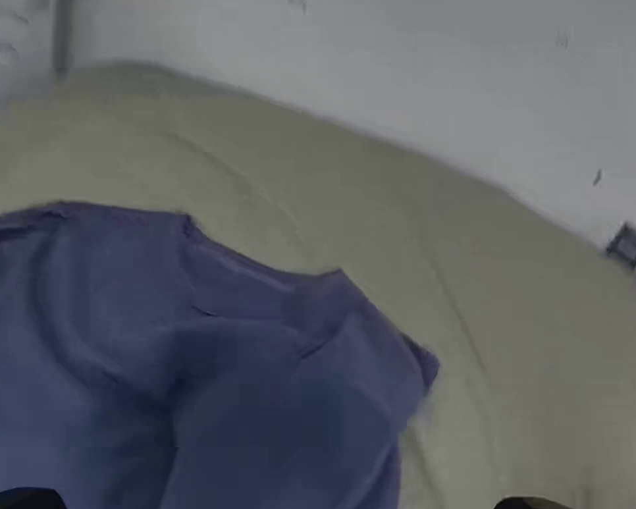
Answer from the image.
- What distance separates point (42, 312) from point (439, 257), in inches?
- 18.9 inches
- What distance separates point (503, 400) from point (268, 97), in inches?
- 35.0 inches
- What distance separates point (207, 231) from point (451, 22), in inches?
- 32.1 inches
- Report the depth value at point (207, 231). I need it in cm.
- 39.1 centimeters
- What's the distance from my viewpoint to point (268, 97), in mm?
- 949 millimeters
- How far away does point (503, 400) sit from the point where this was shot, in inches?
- 13.7 inches
